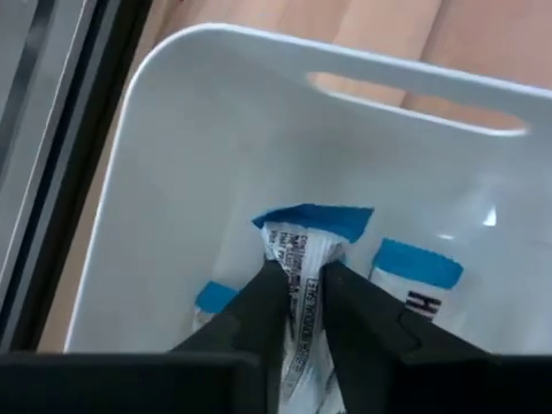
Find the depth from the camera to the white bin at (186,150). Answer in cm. Approximately 12.5 cm.
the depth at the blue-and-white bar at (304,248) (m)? Approximately 0.097 m.
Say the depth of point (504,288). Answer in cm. Approximately 14.4 cm.
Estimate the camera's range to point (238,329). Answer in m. Approximately 0.065 m.
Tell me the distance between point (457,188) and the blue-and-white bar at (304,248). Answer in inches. Approximately 3.3 in.
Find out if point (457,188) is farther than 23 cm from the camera No.
